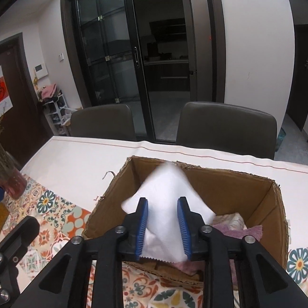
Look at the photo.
In the depth comparison of the spot at pixel x=241, y=148 and the open cardboard box at pixel x=228, y=189, the closer one is the open cardboard box at pixel x=228, y=189.
Taking depth into account, the open cardboard box at pixel x=228, y=189 and the spot at pixel x=108, y=67 are 157.4 cm apart.
Measured in 3D, the distance from the spot at pixel x=98, y=219 to the spot at pixel x=287, y=177 is 49.0 cm.
The z-distance from the camera to the spot at pixel x=40, y=183 is 43.9 cm.
In this image, the spot at pixel x=137, y=53 is behind the spot at pixel x=287, y=177 by roughly 79.6 cm.
